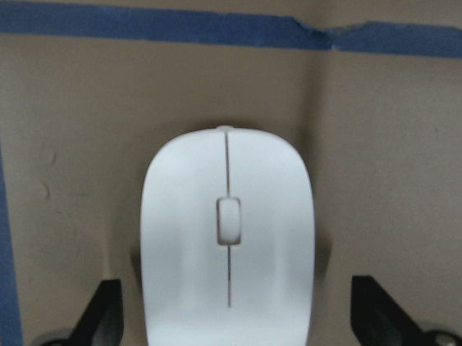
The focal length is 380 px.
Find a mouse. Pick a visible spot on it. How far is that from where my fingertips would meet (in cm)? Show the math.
Where the fingertips would meet: pixel (234, 286), depth ≈ 16.0 cm
Mouse: pixel (226, 208), depth ≈ 12.2 cm
Ahead = object depth − fingertip depth = 12.2 − 16.0 = -3.8 cm
Right of the fingertips ≈ -0.5 cm
Down from the fingertips ≈ -3.9 cm
Total distance = √(ahead² + right² + down²) = √((-3.8)² + (-0.5)² + (-3.9)²) = 5.5 cm
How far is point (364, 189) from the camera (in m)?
0.143
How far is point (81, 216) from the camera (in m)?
0.144
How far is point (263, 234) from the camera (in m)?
0.124
